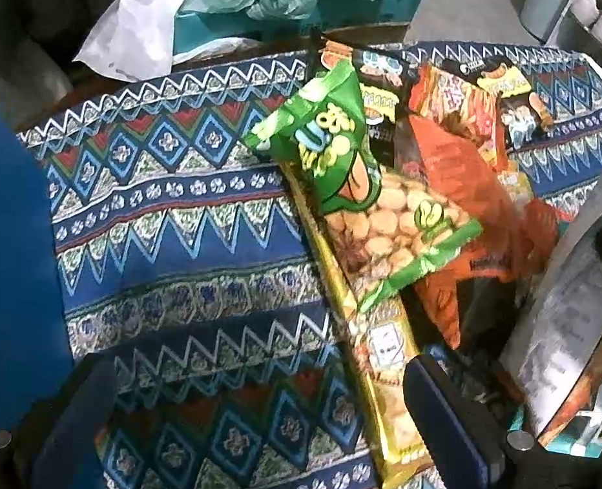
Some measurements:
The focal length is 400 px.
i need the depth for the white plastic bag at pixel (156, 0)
34.9 cm
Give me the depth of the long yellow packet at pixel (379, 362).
21.1 cm
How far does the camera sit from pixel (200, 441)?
19.4 cm
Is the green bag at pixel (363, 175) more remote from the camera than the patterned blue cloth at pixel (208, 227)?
nope
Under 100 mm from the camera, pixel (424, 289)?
nope
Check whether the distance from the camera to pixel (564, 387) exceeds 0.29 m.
nope
